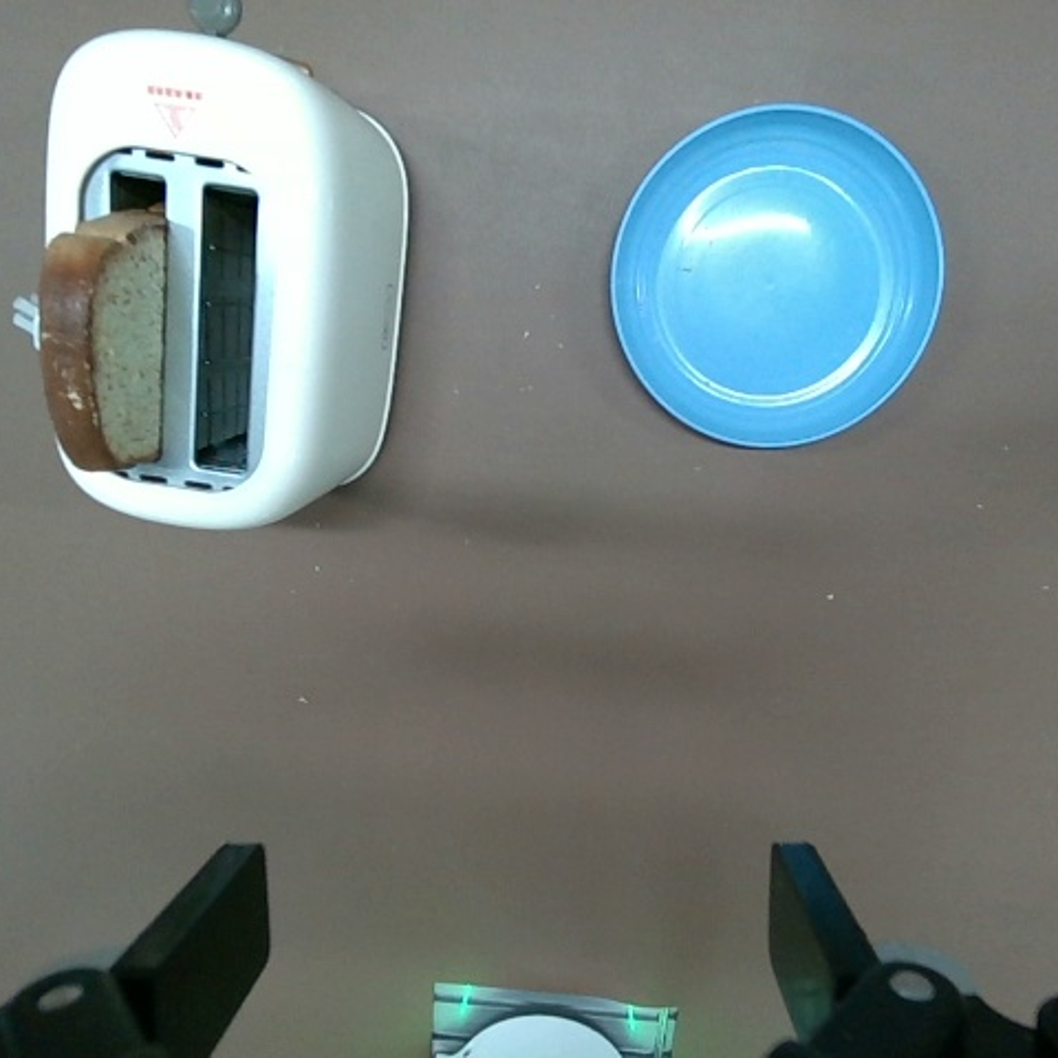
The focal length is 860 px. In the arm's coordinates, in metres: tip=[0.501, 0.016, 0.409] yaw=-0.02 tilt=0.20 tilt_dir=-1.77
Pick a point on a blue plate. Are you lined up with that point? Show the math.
Blue plate: at (776, 254)
Going straight down, the gripper lands at: (582, 453)
Gap right in the picture ≈ 0.122 m
Gap up in the picture ≈ 0.122 m
Picture right, in the arm's axes = (cos(yaw), sin(yaw)) = (cos(-0.02), sin(-0.02)) = (1.000, -0.020)
Picture up, in the arm's axes = (-sin(yaw), cos(yaw)) = (0.020, 1.000)
Move = gap right * picture right + gap up * picture up = 0.122 * (1.000, -0.020) + 0.122 * (0.020, 1.000) = (0.124, 0.120) m
Target = tip + move = (0.501, 0.016) + (0.124, 0.120) = (0.625, 0.136) m
Distance to move = sqrt(0.124^2 + 0.120^2) = 0.173 m
Lined up (within 0.02 m)? 0.173 >= 0.02, so no
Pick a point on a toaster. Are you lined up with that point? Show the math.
Toaster: at (276, 181)
Going straight down, the gripper lands at: (582, 453)
Gap right in the picture ≈ -0.128 m
Gap up in the picture ≈ 0.153 m
Picture right, in the arm's axes = (cos(yaw), sin(yaw)) = (cos(-0.02), sin(-0.02)) = (1.000, -0.020)
Picture up, in the arm's axes = (-sin(yaw), cos(yaw)) = (0.020, 1.000)
Move = gap right * picture right + gap up * picture up = -0.128 * (1.000, -0.020) + 0.153 * (0.020, 1.000) = (-0.125, 0.156) m
Target = tip + move = (0.501, 0.016) + (-0.125, 0.156) = (0.376, 0.172) m
Distance to move = sqrt((-0.125)^2 + 0.156^2) = 0.200 m
Lined up (within 0.02 m)? 0.200 >= 0.02, so no
